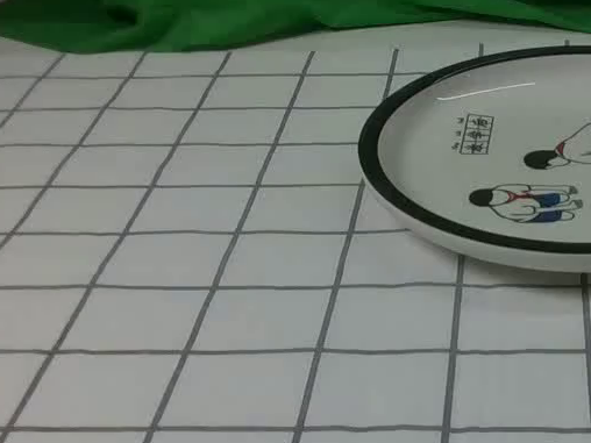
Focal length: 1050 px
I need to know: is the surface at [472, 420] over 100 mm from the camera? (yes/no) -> yes
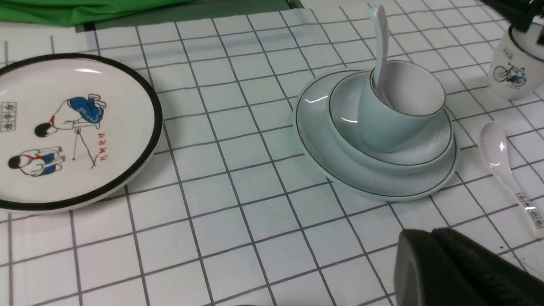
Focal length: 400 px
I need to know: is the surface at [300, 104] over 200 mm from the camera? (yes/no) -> yes
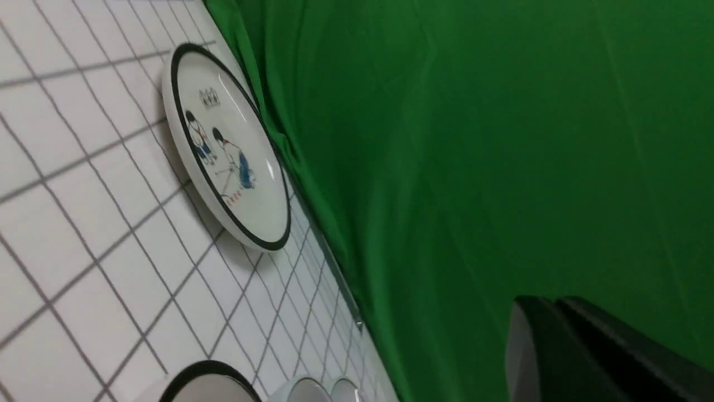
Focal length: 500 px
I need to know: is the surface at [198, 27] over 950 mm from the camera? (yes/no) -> no
